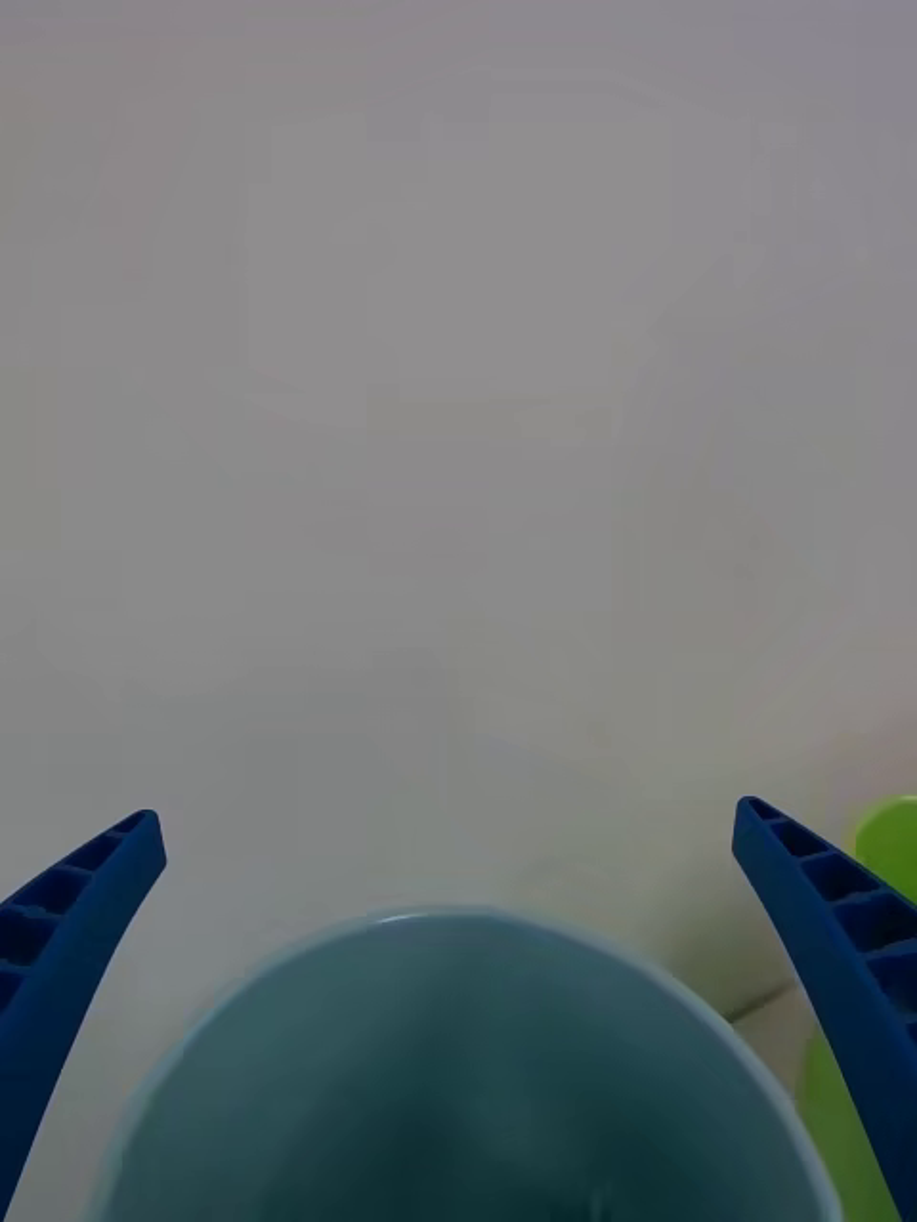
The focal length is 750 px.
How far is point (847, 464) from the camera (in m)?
0.328
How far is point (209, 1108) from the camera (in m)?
0.201
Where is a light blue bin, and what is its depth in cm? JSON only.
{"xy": [415, 1066], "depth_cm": 24.9}
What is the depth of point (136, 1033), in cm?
26.3
